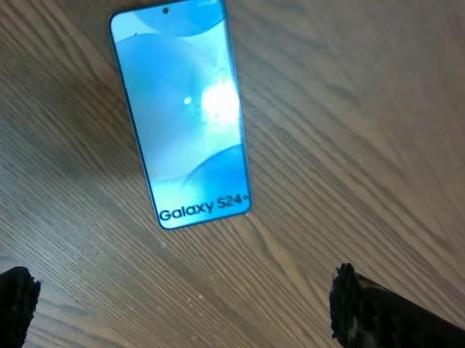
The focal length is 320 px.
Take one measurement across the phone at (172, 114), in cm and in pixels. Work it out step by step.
Real size ≈ 7.5 cm
Edges: (132, 123), (239, 100)
Size in the image = √((239 - 132)² + (123 - 100)²) = 109 px
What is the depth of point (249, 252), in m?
0.27
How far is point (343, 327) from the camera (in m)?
0.09
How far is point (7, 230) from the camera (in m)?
0.24
